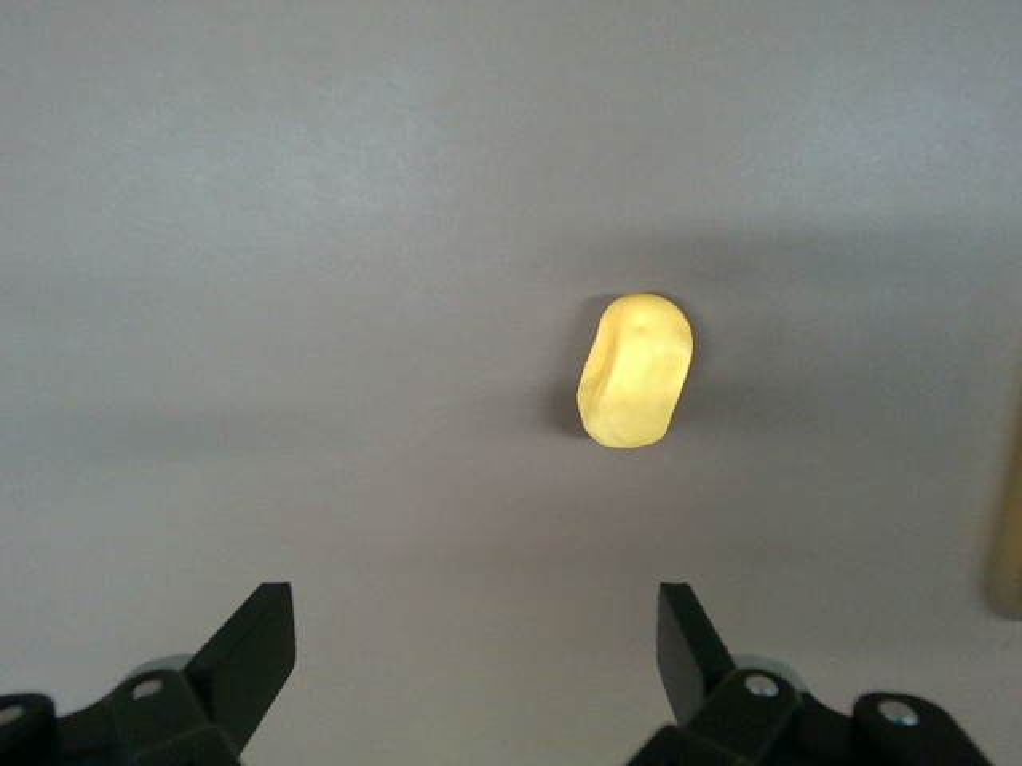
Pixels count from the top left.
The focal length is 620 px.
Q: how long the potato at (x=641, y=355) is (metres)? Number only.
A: 0.086
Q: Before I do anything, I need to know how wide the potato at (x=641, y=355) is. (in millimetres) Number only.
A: 54
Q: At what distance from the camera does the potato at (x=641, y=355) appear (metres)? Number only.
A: 0.327
